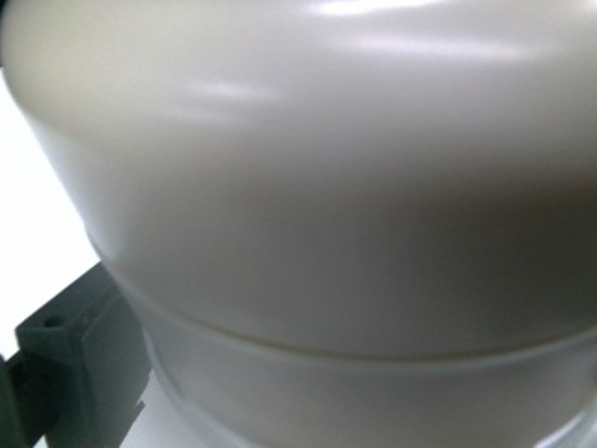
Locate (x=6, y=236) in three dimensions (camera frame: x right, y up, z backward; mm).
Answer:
(-135, -6, -197)

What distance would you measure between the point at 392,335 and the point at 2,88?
0.380m

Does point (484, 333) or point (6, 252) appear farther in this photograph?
point (6, 252)

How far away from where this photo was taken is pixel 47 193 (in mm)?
219

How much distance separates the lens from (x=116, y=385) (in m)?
0.069

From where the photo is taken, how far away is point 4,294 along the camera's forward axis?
0.558 feet

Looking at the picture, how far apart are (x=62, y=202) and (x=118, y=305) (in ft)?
0.555

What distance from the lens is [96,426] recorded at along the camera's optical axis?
6.4cm

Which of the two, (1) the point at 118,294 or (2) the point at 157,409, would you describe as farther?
(2) the point at 157,409

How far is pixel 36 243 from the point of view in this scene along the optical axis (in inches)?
7.52

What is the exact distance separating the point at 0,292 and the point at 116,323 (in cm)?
13.6

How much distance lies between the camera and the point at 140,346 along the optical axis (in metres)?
0.077

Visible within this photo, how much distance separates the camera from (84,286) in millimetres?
71

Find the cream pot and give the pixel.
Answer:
(372, 187)

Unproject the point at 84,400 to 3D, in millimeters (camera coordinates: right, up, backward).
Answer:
(-32, -26, -63)

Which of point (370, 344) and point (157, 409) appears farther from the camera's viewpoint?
point (157, 409)

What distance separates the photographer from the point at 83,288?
2.77 inches
